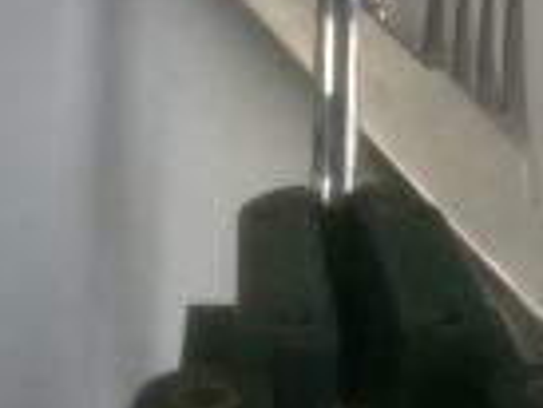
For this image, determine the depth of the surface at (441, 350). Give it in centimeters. 7.0
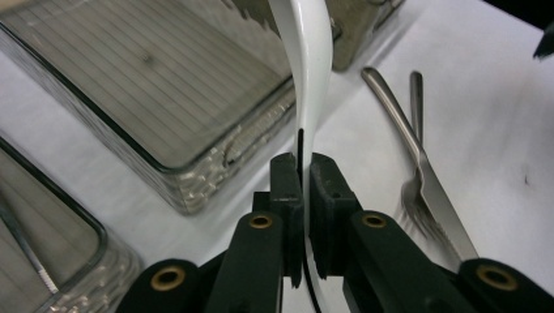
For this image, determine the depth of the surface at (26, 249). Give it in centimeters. 16.5
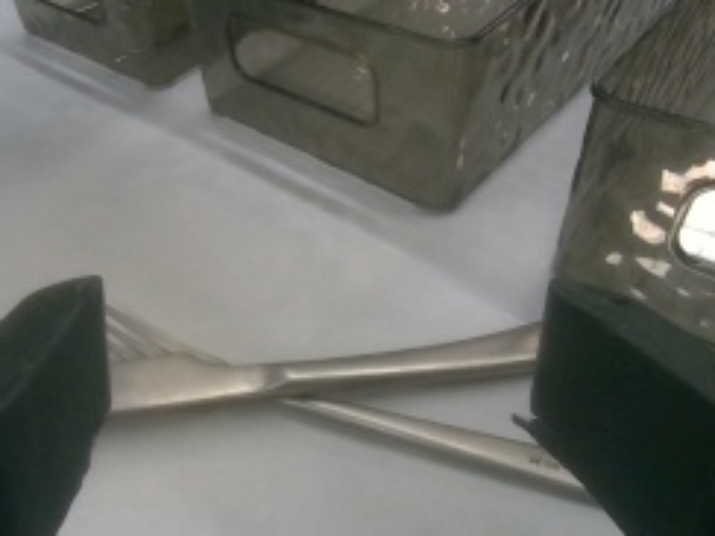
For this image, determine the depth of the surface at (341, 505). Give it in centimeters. 18.5
